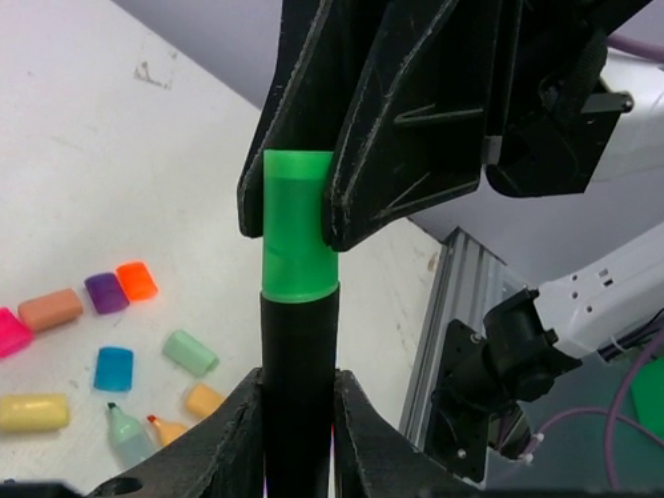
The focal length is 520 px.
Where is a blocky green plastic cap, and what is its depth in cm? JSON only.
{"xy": [300, 266], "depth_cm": 11.1}
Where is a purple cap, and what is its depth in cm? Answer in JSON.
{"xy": [108, 298], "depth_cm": 41.5}
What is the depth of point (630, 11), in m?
0.228
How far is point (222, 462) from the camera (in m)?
0.082
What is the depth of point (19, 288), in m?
0.393
